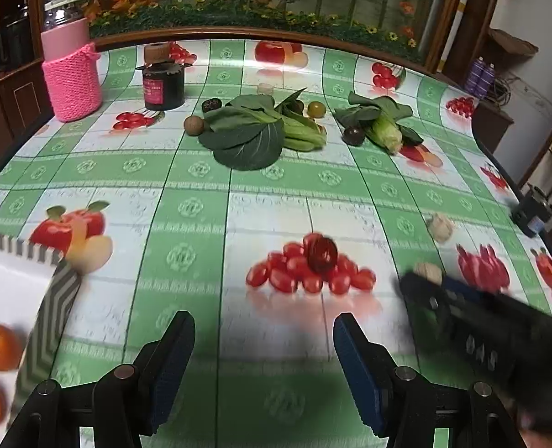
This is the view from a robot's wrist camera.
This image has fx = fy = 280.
| the fruit-print tablecloth at pixel <198, 209> camera distance | 22.3 cm |
| closest between the surface at <42, 367> and the surface at <171, 84> | the surface at <42, 367> |
| the surface at <392, 242> range from camera | 23.2 cm |
| the surface at <255, 425> depth from viewpoint | 12.4 cm |
